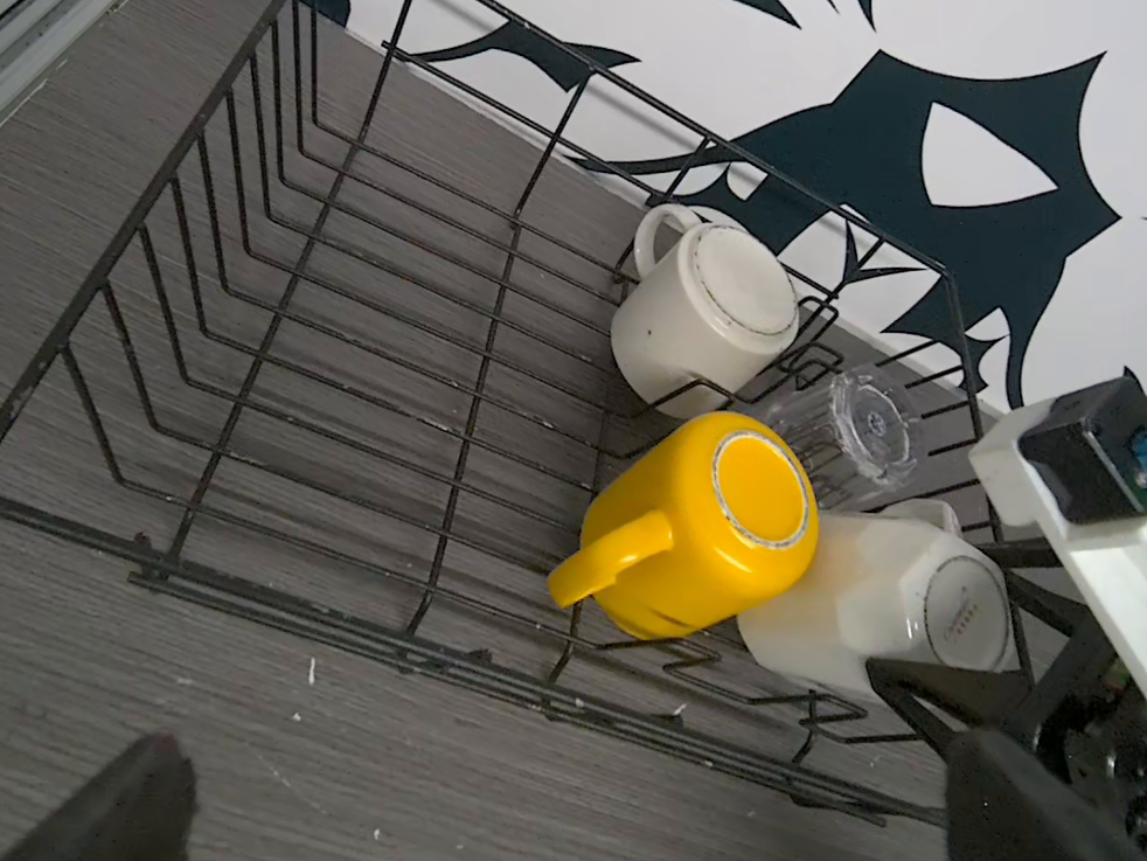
The white mug at pixel (707, 316): which way does the dish rack at pixel (325, 412) have to move to get there, right or left?

right

Which side of the image would the yellow mug at pixel (699, 534) move toward on its way to the dish rack at pixel (325, 412), the left or the right?

left

To head to the yellow mug at pixel (699, 534), should the white mug at pixel (707, 316) move down or up in the image?

down

